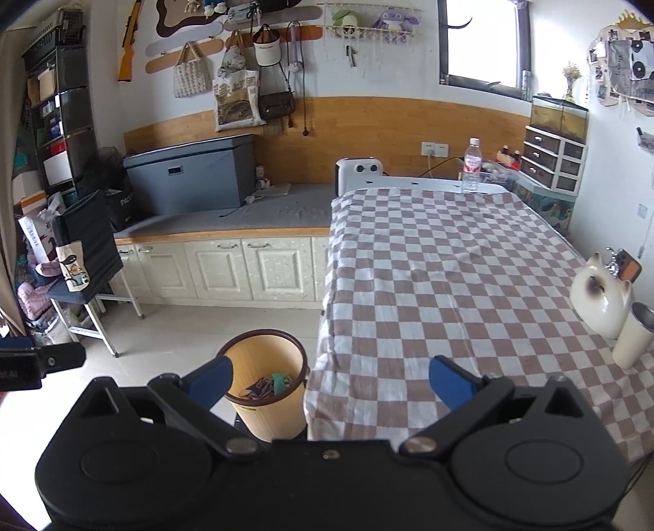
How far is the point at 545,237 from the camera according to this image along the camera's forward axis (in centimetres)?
73.7

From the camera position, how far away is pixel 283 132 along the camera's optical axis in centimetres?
162.0

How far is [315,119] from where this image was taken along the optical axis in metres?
1.577

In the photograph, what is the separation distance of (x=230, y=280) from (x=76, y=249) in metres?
0.837

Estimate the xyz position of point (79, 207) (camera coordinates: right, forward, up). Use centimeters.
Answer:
(-116.3, 99.6, 34.7)

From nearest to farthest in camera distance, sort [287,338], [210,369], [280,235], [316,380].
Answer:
[210,369], [316,380], [287,338], [280,235]

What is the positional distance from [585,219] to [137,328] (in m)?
2.544

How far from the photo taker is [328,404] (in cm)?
34.8

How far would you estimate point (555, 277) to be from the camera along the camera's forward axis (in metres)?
0.574

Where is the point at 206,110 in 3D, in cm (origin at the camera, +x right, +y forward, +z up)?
(-78.1, 153.6, 106.7)

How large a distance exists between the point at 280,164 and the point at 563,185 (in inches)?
63.18

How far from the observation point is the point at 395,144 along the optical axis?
1.636m

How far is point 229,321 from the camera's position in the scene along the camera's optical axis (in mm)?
1587

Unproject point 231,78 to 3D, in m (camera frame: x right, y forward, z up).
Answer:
(-0.569, 1.348, 1.146)

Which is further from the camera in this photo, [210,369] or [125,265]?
[125,265]

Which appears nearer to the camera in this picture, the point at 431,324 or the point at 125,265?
the point at 431,324

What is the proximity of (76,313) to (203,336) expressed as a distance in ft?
3.119

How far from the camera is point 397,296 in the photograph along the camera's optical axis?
53.8cm

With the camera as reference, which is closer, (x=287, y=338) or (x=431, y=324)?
(x=431, y=324)

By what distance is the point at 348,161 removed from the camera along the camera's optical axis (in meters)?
1.366

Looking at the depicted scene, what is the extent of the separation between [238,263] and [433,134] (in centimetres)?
133.1

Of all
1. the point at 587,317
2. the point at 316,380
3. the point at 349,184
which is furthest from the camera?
the point at 349,184

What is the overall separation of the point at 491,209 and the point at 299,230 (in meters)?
0.805
